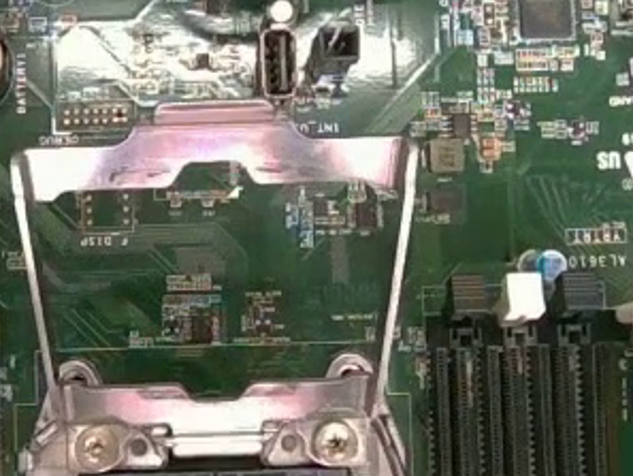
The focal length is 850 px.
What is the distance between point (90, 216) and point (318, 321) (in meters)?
0.051

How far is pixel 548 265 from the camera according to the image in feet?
0.580

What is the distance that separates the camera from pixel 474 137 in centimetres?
18.3

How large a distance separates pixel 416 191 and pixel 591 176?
0.119ft

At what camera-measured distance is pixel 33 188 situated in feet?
0.543

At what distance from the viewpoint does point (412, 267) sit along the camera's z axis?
17.8 centimetres

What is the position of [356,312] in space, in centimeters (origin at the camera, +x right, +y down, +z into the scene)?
(0.8, 1.5, 17.5)

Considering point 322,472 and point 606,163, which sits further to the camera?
point 606,163

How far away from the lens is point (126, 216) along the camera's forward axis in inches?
6.70

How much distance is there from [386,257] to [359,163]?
20 mm

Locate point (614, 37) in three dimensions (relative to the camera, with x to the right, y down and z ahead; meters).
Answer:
(0.061, -0.041, 0.190)

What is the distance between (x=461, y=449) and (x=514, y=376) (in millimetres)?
18

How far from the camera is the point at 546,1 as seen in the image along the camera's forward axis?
189 mm

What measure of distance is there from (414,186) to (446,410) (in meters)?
0.046

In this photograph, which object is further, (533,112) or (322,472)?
(533,112)

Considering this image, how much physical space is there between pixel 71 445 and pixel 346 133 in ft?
0.277

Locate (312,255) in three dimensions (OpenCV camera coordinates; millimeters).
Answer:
(-1, 4, 175)

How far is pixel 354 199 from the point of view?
0.582 feet

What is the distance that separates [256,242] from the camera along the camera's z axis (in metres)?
0.174

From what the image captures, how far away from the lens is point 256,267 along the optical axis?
0.568 feet
